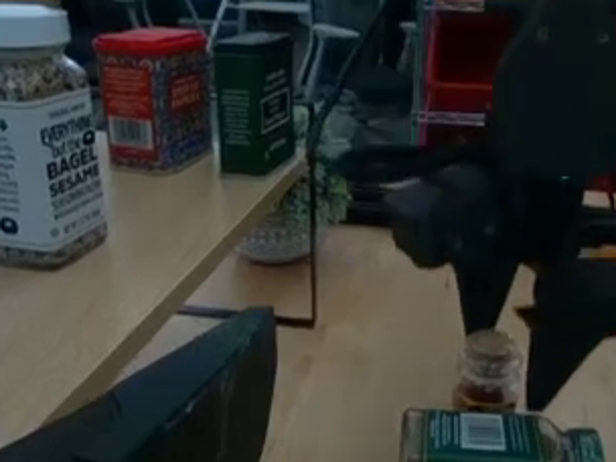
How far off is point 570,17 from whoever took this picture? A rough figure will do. about 24cm
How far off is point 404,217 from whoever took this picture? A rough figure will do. about 34cm
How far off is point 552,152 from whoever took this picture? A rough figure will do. about 26cm
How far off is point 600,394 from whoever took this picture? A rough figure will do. about 44cm
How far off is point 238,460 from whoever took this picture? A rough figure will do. about 9cm
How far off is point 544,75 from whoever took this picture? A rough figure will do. about 25cm
